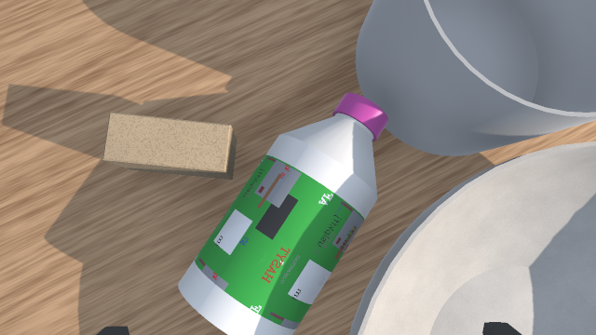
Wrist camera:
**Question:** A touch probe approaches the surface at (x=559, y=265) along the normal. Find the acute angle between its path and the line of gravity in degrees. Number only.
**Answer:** 29

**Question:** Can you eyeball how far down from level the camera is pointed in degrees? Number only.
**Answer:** 82

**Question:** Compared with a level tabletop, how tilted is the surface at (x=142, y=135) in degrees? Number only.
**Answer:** 0

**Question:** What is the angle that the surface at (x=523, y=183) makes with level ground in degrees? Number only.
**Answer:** 54

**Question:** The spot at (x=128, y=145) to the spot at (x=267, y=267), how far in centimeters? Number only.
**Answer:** 10

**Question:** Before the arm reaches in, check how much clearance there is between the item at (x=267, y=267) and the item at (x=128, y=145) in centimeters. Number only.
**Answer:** 1

